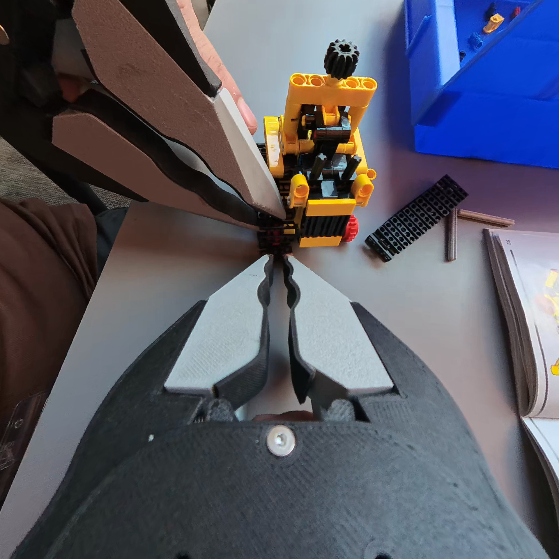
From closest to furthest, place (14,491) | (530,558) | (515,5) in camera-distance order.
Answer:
(530,558), (14,491), (515,5)

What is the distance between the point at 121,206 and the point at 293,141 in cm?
108.6

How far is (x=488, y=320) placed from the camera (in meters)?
0.152

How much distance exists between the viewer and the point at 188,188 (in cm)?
11.5

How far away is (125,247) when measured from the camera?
153 millimetres

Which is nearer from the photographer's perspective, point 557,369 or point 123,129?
point 123,129

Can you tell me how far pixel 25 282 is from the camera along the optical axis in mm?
213

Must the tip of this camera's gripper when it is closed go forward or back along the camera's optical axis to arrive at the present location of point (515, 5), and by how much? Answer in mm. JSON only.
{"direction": "forward", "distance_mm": 69}

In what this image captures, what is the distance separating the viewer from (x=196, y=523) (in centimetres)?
3.9

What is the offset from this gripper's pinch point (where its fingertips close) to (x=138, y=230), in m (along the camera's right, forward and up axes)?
(-0.094, 0.004, 0.019)

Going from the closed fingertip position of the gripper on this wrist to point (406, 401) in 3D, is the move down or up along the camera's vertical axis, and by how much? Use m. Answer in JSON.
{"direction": "down", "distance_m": 0.046}

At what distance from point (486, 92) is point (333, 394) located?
177 millimetres

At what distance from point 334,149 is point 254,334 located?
3.81 inches

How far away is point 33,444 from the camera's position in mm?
124

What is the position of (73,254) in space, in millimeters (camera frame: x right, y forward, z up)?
(-244, 277, 30)

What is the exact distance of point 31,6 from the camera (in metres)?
0.069

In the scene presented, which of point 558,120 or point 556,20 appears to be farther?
point 558,120

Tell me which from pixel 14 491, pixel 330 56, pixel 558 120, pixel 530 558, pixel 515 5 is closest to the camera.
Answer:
pixel 530 558

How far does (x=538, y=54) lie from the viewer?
108 millimetres

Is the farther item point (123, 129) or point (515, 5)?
point (515, 5)

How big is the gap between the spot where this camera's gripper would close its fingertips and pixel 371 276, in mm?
63

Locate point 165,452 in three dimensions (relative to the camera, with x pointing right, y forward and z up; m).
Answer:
(-0.023, 0.048, -0.035)

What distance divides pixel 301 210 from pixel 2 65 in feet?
0.392

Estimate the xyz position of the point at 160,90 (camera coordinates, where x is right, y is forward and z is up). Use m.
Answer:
(-0.042, 0.083, 0.066)

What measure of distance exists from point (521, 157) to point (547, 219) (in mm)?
50

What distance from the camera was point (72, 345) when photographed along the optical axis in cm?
13.7

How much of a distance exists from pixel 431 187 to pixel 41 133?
0.214 meters
